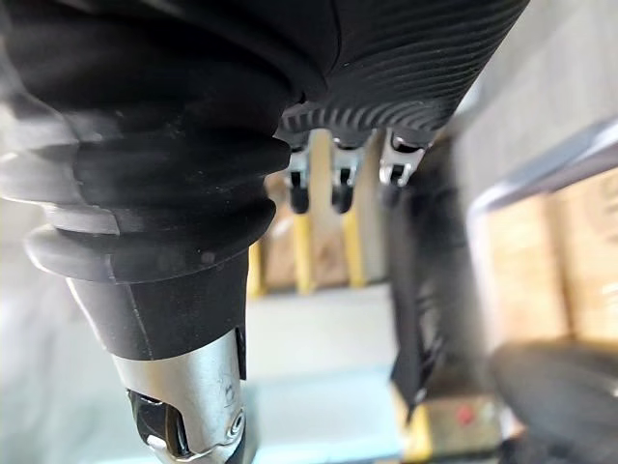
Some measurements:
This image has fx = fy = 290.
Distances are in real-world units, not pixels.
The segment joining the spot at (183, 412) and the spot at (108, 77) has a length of four inches.
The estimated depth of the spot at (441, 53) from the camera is two inches.
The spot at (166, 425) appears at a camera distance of four inches.
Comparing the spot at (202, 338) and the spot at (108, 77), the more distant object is the spot at (202, 338).
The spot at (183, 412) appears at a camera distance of four inches.
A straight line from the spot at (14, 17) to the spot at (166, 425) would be four inches long.
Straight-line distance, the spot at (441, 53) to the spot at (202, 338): three inches.
